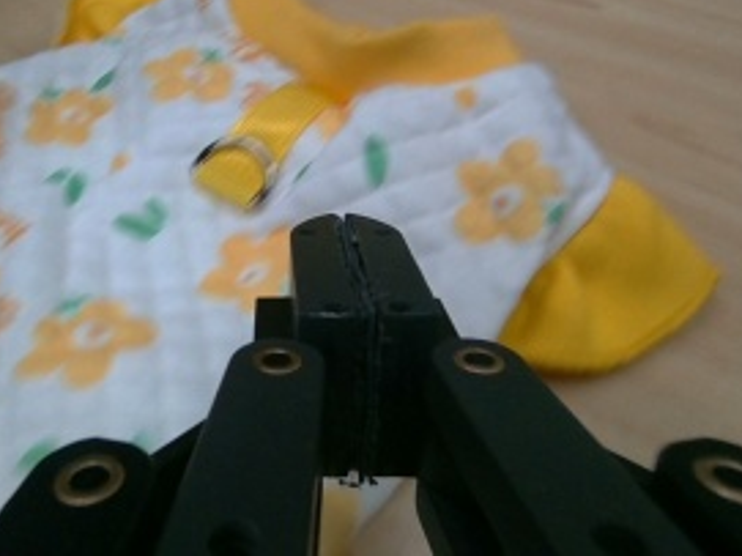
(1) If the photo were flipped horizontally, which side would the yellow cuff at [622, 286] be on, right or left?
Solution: left
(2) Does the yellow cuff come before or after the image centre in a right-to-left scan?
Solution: before
